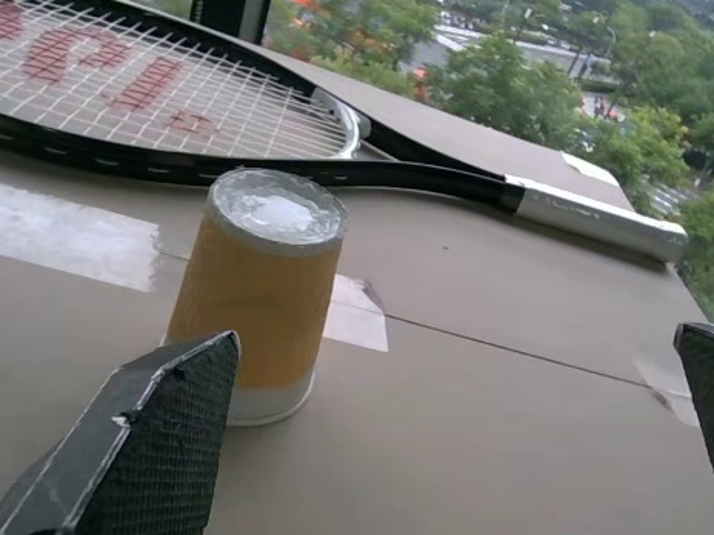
Depth to the tennis racket at pixel (131, 83), please. Answer in centimeters. Roughly is fine.

45 centimeters

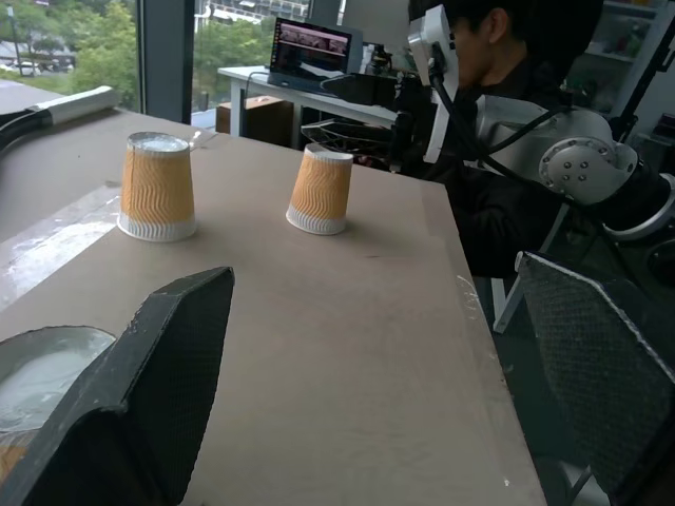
Depth to the person at pixel (494, 51), please. Answer in centimeters. Roughly is fine.

85 centimeters

